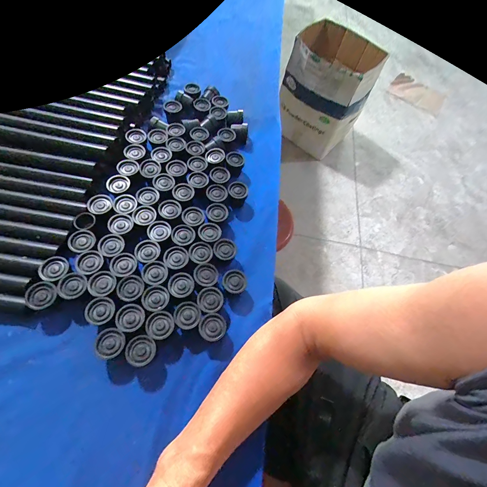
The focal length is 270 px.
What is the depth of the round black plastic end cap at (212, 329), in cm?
36.2
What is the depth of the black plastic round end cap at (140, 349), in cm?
34.1
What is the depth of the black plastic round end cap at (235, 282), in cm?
40.2
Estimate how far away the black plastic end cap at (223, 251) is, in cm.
42.5
